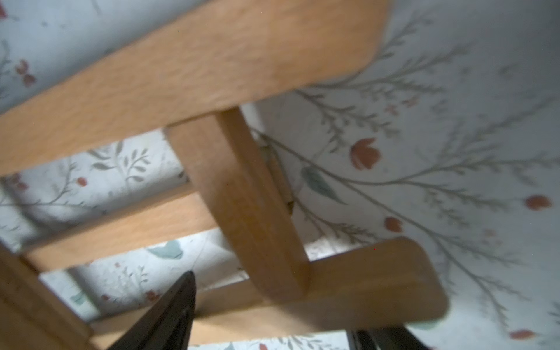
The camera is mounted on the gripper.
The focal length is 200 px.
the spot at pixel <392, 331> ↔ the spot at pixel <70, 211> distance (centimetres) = 18.5
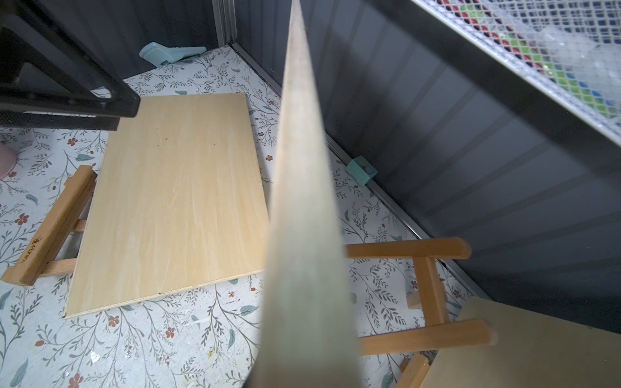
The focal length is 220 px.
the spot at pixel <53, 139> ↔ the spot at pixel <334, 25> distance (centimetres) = 62.5
